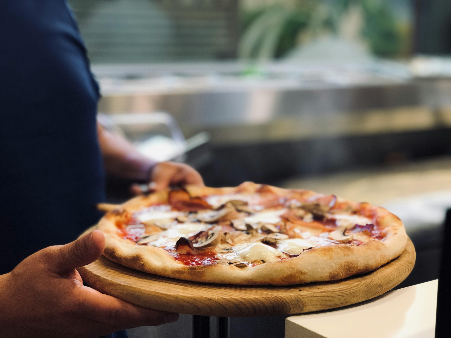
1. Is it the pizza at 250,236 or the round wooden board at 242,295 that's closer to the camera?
round wooden board
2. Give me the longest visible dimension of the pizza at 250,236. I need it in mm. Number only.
328
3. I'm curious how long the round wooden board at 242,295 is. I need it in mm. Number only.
289
